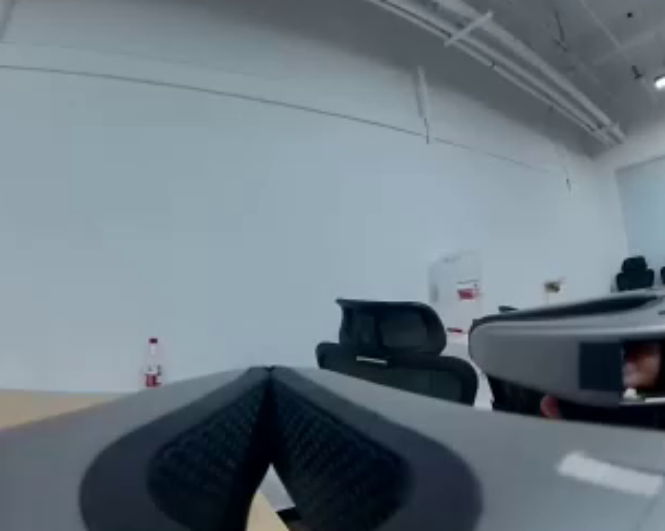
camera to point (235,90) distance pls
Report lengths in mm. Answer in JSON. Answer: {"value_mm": 1523}
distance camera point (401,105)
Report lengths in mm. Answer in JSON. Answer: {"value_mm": 2240}
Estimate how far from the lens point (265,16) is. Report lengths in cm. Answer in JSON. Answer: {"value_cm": 167.7}
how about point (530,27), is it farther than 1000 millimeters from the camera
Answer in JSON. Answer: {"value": true}
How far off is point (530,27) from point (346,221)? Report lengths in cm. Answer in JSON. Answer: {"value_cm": 312.7}
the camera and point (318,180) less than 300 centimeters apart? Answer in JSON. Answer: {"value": true}
